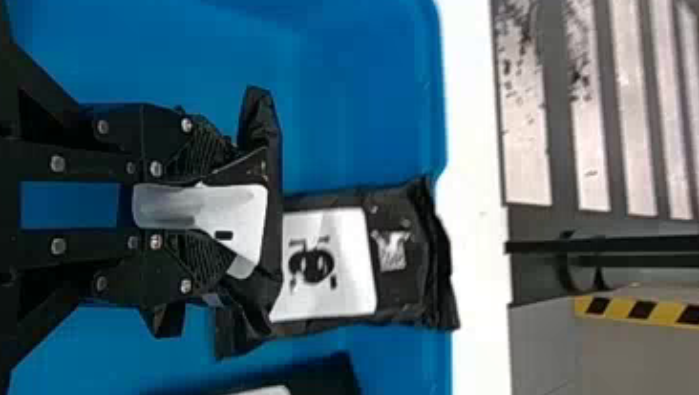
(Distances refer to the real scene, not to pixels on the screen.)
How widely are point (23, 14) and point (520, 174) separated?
194.5 cm

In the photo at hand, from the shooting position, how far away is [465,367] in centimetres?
36.0

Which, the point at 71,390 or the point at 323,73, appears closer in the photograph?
the point at 71,390

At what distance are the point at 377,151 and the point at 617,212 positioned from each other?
2.849 m

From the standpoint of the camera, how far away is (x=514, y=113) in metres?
1.913

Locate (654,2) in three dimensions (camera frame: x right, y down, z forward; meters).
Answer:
(2.637, -1.691, 3.470)

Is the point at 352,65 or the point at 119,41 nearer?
the point at 119,41

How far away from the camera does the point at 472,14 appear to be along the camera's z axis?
42.5cm

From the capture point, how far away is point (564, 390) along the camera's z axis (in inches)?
75.71

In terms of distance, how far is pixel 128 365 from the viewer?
8.03 inches

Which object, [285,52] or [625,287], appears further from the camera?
[625,287]

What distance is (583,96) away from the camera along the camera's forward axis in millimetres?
2417

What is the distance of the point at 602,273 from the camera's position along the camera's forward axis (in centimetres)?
228.5

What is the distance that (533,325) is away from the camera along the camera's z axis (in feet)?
5.990

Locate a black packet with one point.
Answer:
(262, 126)

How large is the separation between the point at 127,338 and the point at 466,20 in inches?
15.72

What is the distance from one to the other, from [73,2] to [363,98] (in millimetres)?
165

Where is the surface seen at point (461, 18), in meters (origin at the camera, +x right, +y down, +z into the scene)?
(0.112, -0.180, 0.411)
